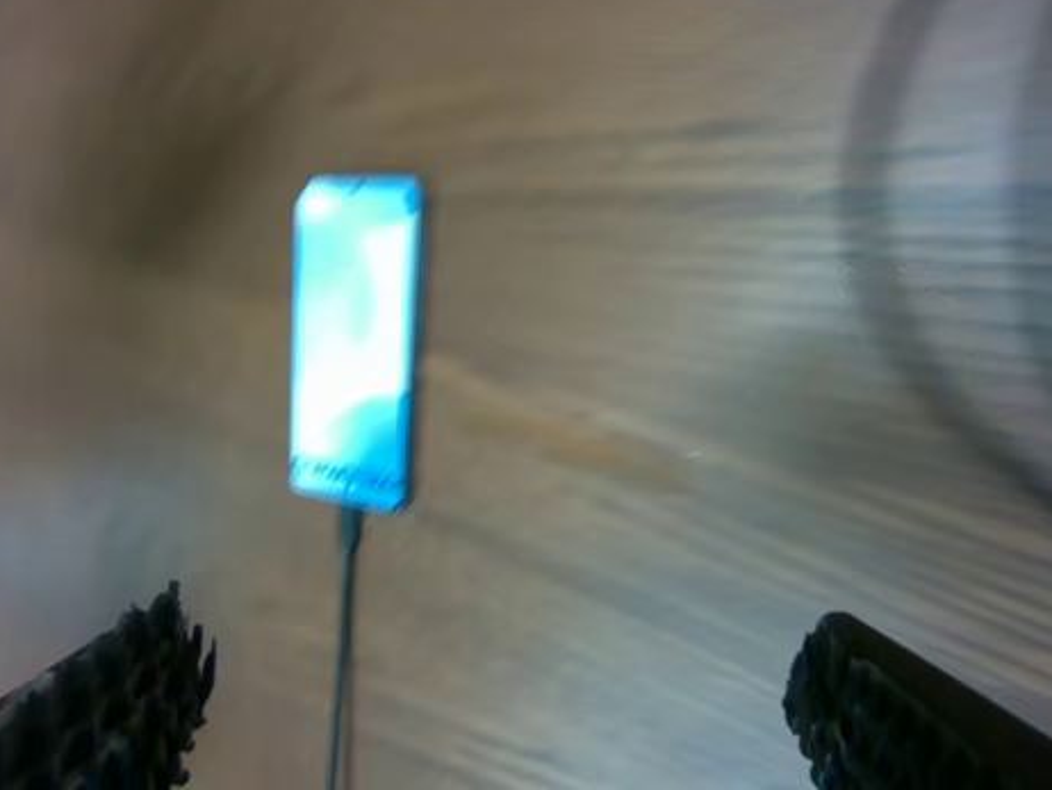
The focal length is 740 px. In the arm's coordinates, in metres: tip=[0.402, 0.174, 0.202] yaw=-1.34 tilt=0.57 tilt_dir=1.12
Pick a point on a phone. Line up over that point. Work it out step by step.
Phone: pixel (358, 210)
Going straight down, the gripper lands at: (767, 430)
Error right in the image ≈ -0.190 m
Error up in the image ≈ 0.094 m
Image right, in the arm's axes = (cos(yaw), sin(yaw)) = (cos(-1.34), sin(-1.34)) = (0.229, -0.973)
Image up, in the arm's axes = (-sin(yaw), cos(yaw)) = (0.973, 0.229)
Move = error right × image right + error up × image up = -0.190 × (0.229, -0.973) + 0.094 × (0.973, 0.229) = (0.048, 0.206) m
New position = tip + move = (0.402, 0.174) + (0.048, 0.206) = (0.450, 0.380) m
Distance to move = √(0.048² + 0.206²) = 0.212 m
Lined up before moving (within 0.02 m)? 0.212 ≥ 0.02, so no
